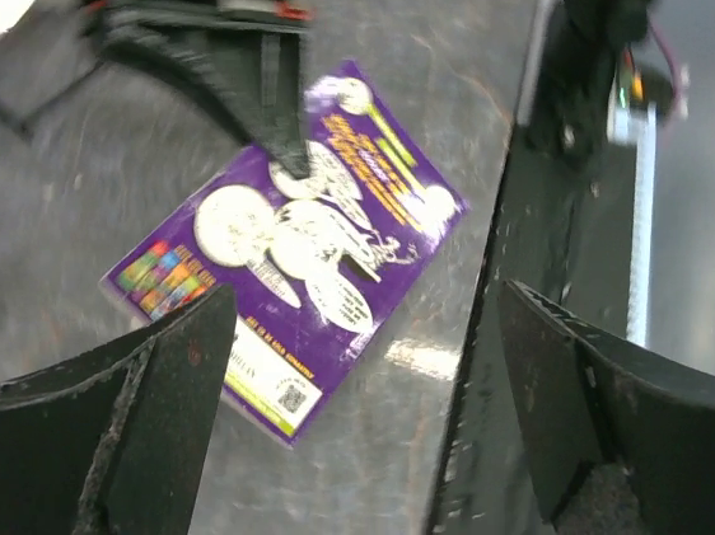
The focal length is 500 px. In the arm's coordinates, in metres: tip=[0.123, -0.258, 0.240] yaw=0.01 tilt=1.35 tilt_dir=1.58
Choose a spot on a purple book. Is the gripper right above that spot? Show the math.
Purple book: pixel (321, 254)
Spot straight below the gripper: (366, 404)
Error right in the picture ≈ -0.026 m
Error up in the picture ≈ 0.066 m
Picture right, in the arm's axes = (cos(yaw), sin(yaw)) = (cos(0.01), sin(0.01)) = (1.000, 0.010)
Picture up, in the arm's axes = (-sin(yaw), cos(yaw)) = (-0.010, 1.000)
Move = error right × picture right + error up × picture up = -0.026 × (1.000, 0.010) + 0.066 × (-0.010, 1.000) = (-0.027, 0.066) m
Goal = tip + move = (0.123, -0.258) + (-0.027, 0.066) = (0.096, -0.192) m
Length of the move = √((-0.027)² + 0.066²) = 0.071 m
Lined up (within 0.02 m)? 0.071 ≥ 0.02, so no
